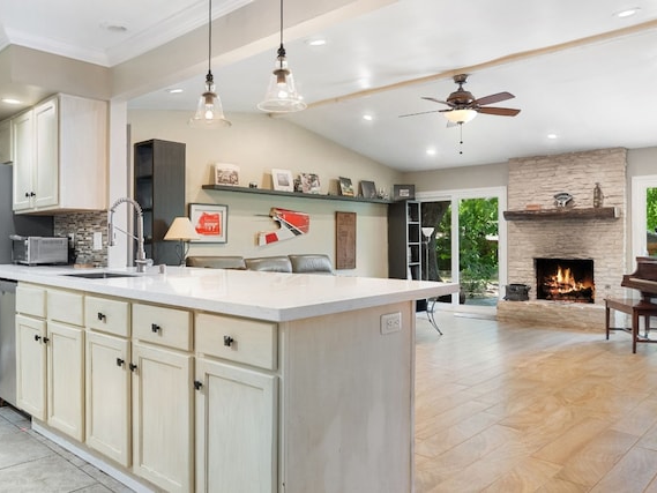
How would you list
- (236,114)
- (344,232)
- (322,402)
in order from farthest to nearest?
(344,232) → (236,114) → (322,402)

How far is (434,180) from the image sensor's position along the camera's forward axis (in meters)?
9.30

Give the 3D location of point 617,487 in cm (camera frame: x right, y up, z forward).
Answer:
(136, -114, 245)

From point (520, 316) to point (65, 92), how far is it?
6.55 meters

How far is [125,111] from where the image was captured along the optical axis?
4.14 meters

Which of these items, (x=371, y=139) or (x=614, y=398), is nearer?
(x=614, y=398)

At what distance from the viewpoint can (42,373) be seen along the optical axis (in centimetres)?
290

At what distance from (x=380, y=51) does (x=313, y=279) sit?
9.51ft

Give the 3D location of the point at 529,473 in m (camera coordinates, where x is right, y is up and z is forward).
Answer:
(1.00, -1.14, 2.60)

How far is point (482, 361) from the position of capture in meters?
5.13

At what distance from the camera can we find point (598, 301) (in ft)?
24.3

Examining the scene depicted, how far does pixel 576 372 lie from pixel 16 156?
5203 millimetres

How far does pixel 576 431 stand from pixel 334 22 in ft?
9.13

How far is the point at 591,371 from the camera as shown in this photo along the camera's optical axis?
4761 millimetres

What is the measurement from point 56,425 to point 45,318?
0.58 meters

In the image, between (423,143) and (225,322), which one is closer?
(225,322)

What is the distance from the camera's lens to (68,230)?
172 inches

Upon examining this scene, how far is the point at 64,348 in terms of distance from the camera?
2710mm

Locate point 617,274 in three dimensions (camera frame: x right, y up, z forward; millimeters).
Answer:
(4042, -388, 7298)

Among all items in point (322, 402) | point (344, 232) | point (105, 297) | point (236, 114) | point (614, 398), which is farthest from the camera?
point (344, 232)

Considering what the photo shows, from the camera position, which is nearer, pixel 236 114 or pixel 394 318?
pixel 394 318

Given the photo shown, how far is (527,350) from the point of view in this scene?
5732mm

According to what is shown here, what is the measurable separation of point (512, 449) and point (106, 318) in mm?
2258
